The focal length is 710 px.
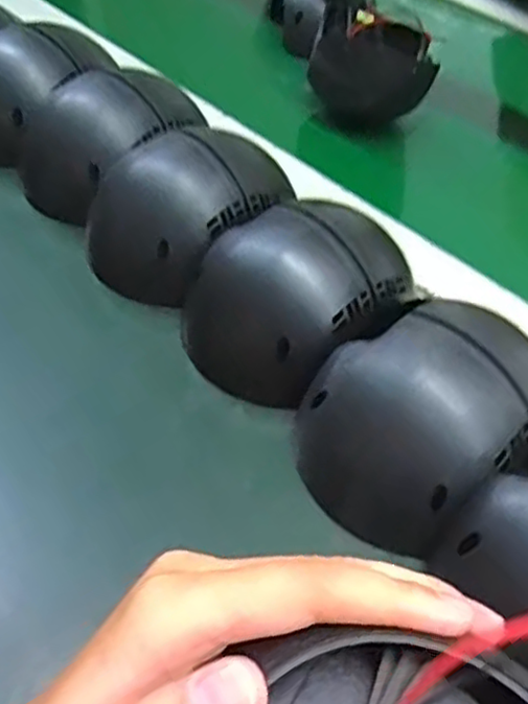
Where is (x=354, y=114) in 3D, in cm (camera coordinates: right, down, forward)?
(6.9, -18.0, 52.1)

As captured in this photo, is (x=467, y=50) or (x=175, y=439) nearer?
(x=175, y=439)

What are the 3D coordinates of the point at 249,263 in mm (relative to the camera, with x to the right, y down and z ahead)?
(-7, -45, 353)

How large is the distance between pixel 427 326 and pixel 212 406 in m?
0.12

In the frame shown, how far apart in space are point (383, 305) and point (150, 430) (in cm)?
13.0

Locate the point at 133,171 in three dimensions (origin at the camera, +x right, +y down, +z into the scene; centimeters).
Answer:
(-7.3, -10.1, 39.4)

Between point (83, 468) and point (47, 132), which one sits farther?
point (47, 132)

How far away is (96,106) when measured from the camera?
436mm

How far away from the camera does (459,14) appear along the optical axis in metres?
0.90

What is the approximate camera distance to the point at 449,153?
2.949ft

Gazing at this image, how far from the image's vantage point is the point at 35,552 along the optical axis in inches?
12.37

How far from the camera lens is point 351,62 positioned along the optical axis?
479mm

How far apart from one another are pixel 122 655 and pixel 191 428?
18.3cm

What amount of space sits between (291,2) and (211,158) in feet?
1.08

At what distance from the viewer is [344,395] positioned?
0.31m

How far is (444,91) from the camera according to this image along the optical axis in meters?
0.88

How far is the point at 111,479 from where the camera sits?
13.39 inches

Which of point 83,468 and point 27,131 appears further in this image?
point 27,131

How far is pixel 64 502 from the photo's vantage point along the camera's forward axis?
1.085 ft

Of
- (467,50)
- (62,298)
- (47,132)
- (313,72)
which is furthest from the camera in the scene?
(467,50)

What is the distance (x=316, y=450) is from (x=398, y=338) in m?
0.06

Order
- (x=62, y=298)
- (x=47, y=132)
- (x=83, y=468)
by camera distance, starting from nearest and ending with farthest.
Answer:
1. (x=83, y=468)
2. (x=62, y=298)
3. (x=47, y=132)

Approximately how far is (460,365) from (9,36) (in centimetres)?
37.9
